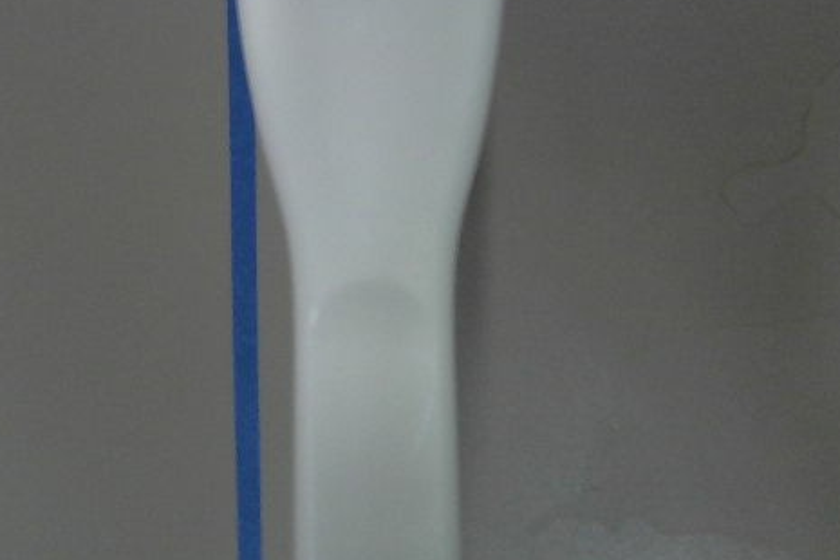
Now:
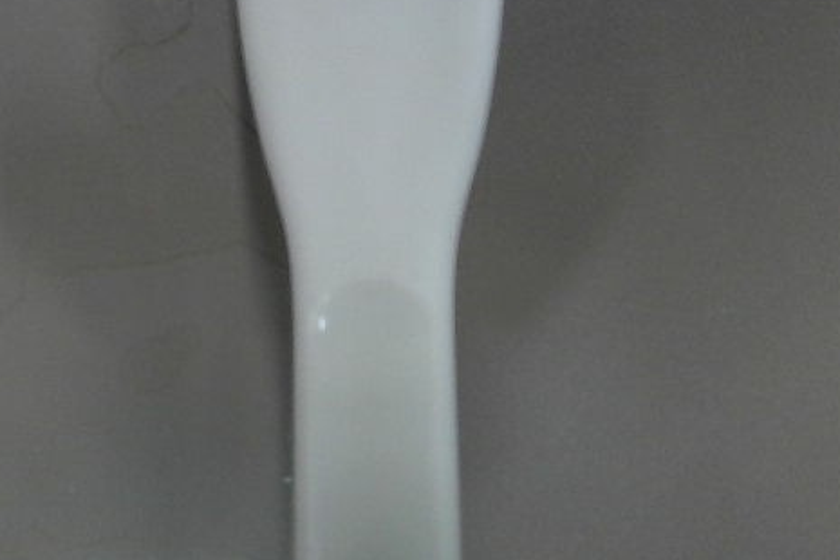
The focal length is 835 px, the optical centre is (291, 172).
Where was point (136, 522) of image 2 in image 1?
[680, 508]
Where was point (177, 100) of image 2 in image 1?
[745, 187]
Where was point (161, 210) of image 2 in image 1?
[724, 269]
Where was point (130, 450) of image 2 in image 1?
[680, 451]
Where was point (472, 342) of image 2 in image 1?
out of view
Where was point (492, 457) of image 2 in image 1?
out of view
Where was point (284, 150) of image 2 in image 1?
moved
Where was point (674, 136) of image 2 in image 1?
out of view
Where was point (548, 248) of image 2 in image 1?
out of view
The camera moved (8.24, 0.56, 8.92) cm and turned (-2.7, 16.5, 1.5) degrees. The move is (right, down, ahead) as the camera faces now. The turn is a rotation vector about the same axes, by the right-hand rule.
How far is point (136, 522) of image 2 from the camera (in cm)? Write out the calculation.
Same point in image 1: (680, 508)
Lens distortion: small
Without the rotation = (680, 508) rotated by (2.7, -16.5, -1.5) degrees = (419, 431)
Disparity in x = 419 - 136 = 283 px
Pixels from centre = 419 - 291 = 128 px
Depth = (focal length × move right - pixels from centre × move ahead) / disparity = (835 × 8.24 - 128 × 8.92) / 283 = (6880.4 - 1141.76) / 283 = 5738.64 / 283 = 20.3 cm
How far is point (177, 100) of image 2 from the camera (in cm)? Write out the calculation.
Same point in image 1: (745, 187)
Lens distortion: small
Without the rotation = (745, 187) rotated by (2.7, -16.5, -1.5) degrees = (469, 140)
Disparity in x = 469 - 177 = 292 px
Pixels from centre = 469 - 291 = 178 px
Depth = (focal length × move right - pixels from centre × move ahead) / disparity = (835 × 8.24 - 178 × 8.92) / 292 = (6880.4 - 1587.76) / 292 = 5292.64 / 292 = 18.1 cm
